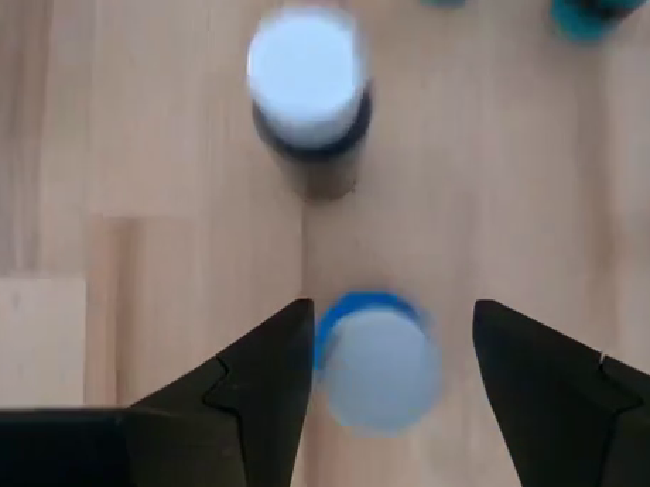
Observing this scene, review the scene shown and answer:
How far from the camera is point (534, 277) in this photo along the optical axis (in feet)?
0.64

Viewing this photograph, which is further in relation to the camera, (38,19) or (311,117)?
(38,19)

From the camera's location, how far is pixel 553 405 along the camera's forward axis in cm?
6.9

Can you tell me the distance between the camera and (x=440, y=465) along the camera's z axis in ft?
0.62

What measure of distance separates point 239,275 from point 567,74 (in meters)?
0.17

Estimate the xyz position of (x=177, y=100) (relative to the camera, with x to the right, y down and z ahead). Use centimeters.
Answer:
(-6.4, -6.2, 20.4)

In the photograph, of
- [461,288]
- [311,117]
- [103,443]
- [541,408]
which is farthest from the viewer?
[461,288]

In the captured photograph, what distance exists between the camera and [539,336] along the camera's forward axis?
8.0 centimetres

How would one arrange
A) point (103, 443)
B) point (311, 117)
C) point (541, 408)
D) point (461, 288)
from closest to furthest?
point (103, 443) → point (541, 408) → point (311, 117) → point (461, 288)

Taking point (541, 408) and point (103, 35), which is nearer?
point (541, 408)

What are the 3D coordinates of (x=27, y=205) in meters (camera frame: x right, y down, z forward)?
(-0.127, -0.016, 0.203)

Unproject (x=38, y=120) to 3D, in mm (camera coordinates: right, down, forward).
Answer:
(-124, -53, 206)

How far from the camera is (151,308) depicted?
0.652 feet

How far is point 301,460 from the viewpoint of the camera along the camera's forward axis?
0.631ft

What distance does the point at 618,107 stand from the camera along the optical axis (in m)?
0.20

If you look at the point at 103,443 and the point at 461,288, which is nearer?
the point at 103,443

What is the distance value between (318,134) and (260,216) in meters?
0.09

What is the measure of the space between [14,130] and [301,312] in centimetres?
17.9

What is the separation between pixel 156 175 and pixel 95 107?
0.133 feet

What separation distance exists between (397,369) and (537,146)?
14.9 cm

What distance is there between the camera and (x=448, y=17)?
0.20 meters

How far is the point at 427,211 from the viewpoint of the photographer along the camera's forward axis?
0.20m

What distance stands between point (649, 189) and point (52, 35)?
274 mm
